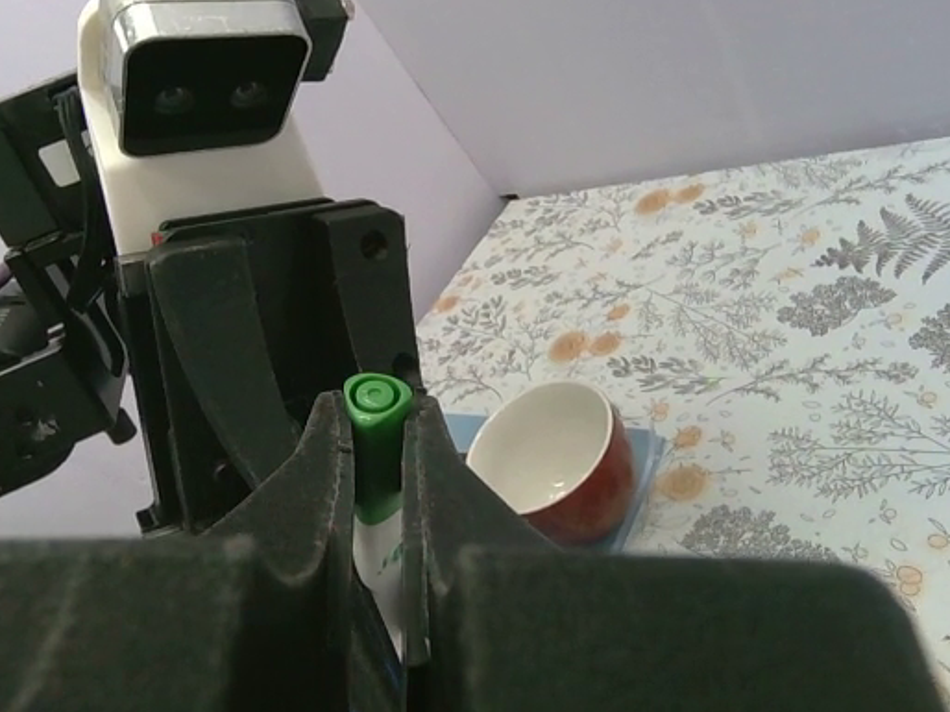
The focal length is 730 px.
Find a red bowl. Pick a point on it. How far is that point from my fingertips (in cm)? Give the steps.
Where the fingertips would meet: at (382, 416), depth ≈ 14.9 cm
Red bowl: at (546, 463), depth ≈ 52.6 cm
Ahead = object depth − fingertip depth = 52.6 − 14.9 = 37.7 cm
Right of the fingertips ≈ 11.5 cm
Down from the fingertips ≈ 8.3 cm
Total distance = √(ahead² + right² + down²) = √(37.7² + 11.5² + 8.3²) = 40.3 cm
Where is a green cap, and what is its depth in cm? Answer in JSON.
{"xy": [377, 426], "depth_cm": 12.6}
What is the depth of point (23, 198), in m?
0.23
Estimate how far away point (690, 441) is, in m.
0.51
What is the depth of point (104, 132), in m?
0.17
